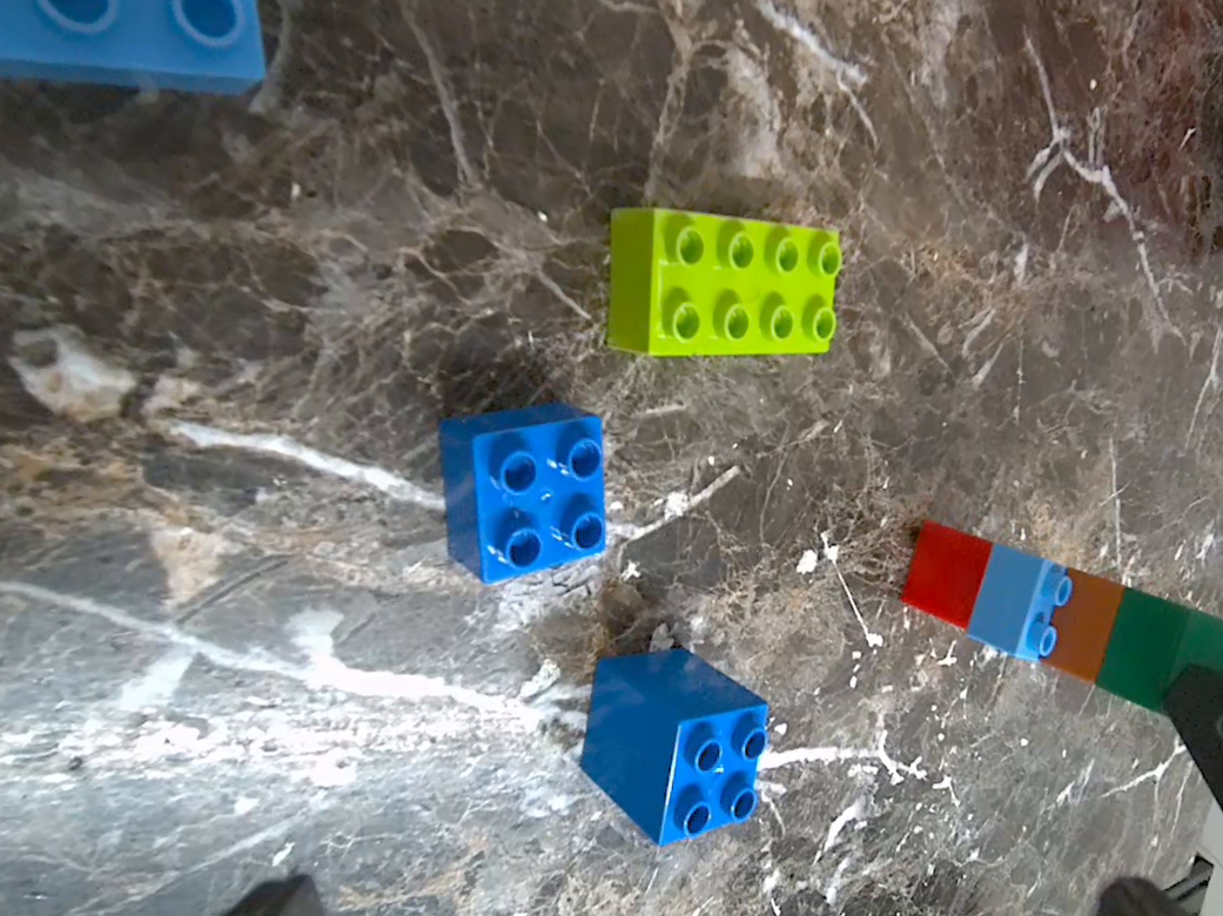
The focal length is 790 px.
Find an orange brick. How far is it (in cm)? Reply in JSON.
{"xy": [1090, 614], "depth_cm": 25.6}
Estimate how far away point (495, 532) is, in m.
0.171
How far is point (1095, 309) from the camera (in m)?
0.365
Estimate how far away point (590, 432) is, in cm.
18.1
